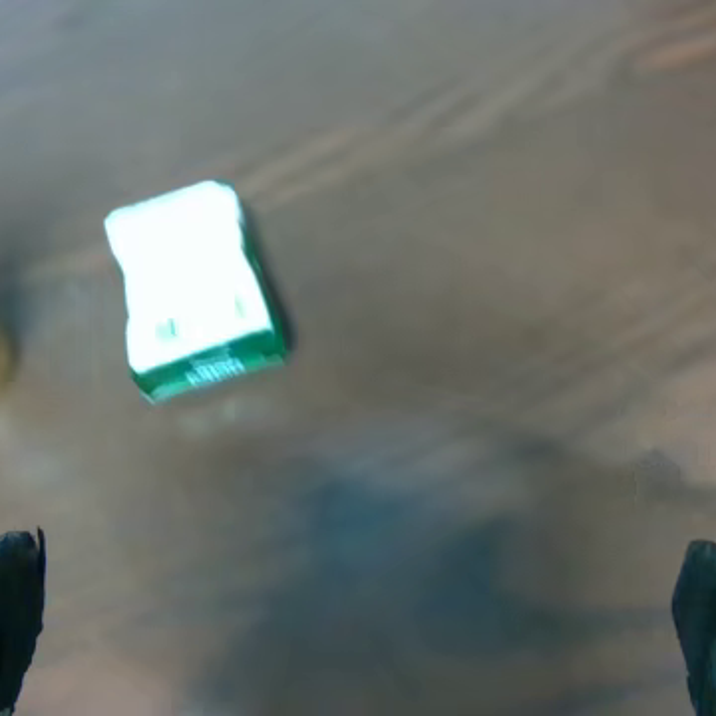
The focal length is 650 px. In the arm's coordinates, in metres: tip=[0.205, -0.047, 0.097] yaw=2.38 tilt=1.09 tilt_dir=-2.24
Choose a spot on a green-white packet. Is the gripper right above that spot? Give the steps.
Green-white packet: pixel (205, 319)
Spot straight below the gripper: (420, 713)
Error right in the image ~ -0.071 m
Error up in the image ~ 0.125 m
Image right, in the arm's axes = (cos(yaw), sin(yaw)) = (cos(2.38), sin(2.38)) = (-0.724, 0.690)
Image up, in the arm's axes = (-sin(yaw), cos(yaw)) = (-0.690, -0.724)
Move = error right * image right + error up * image up = -0.071 * (-0.724, 0.690) + 0.125 * (-0.690, -0.724) = (-0.035, -0.139) m
Goal = tip + move = (0.205, -0.047) + (-0.035, -0.139) = (0.170, -0.186) m
Length of the move = sqrt((-0.035)**2 + (-0.139)**2) = 0.143 m
Lined up (within 0.02 m)? 0.143 >= 0.02, so no
